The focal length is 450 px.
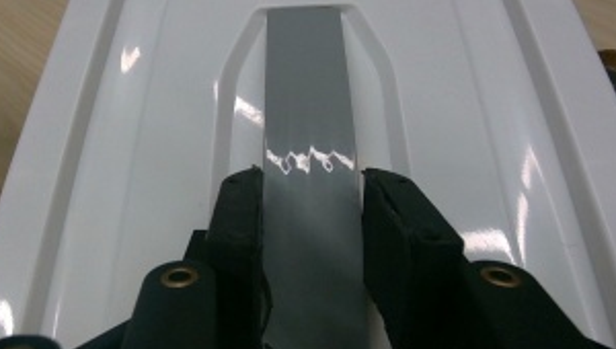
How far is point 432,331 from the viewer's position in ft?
0.262

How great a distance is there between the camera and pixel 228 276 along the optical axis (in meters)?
0.075

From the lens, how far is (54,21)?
33.2 centimetres

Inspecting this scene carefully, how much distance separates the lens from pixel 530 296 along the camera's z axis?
0.068 m

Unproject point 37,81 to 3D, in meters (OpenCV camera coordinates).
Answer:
(-0.194, -0.067, 0.306)

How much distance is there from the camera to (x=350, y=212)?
0.116 metres

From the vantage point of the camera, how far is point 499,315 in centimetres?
6.3

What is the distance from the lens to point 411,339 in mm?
80

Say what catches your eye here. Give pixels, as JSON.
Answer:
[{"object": "flat grey handle strip", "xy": [306, 85]}]

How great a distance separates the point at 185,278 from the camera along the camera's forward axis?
0.230ft
